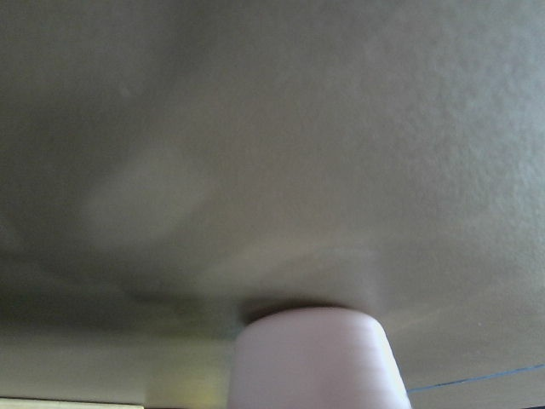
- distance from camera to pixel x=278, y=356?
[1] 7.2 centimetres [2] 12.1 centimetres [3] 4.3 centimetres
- 2
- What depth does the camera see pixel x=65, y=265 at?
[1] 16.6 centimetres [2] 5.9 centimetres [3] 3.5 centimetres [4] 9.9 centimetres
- 4
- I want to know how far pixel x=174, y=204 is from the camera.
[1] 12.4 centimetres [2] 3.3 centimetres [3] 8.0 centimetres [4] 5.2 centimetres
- 3
